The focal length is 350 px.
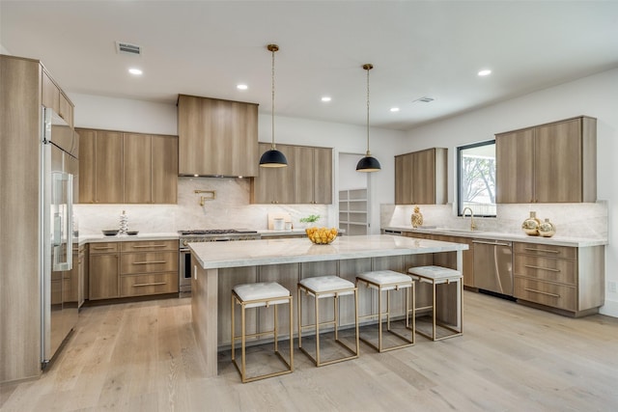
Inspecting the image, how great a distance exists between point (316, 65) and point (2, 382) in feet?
13.0

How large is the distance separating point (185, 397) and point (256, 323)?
0.91 m

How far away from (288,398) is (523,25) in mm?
3642

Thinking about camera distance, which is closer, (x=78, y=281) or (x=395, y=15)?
(x=395, y=15)

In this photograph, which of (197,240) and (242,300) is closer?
(242,300)

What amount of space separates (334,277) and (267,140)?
360 centimetres

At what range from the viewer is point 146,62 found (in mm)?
3869

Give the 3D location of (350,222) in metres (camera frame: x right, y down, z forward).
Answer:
(0.95, 0.38, 8.01)

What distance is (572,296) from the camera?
3979 mm

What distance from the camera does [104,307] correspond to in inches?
178

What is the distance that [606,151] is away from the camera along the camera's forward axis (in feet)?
13.6

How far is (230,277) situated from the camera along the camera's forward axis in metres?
3.08

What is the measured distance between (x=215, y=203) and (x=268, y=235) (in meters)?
1.08

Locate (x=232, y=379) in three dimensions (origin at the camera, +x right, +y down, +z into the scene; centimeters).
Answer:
(-57, 130, 259)

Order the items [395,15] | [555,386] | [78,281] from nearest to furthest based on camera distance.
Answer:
[555,386], [395,15], [78,281]

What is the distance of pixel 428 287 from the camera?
399 cm

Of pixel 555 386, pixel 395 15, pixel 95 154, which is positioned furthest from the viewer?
pixel 95 154

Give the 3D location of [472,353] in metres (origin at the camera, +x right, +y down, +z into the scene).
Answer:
(1.43, 1.29, 3.03)

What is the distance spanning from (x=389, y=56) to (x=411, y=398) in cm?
325

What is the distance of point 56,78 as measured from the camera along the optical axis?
4.39 metres

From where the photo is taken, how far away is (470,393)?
239 centimetres

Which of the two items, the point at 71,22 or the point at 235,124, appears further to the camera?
the point at 235,124

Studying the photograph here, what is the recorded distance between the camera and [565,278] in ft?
13.3
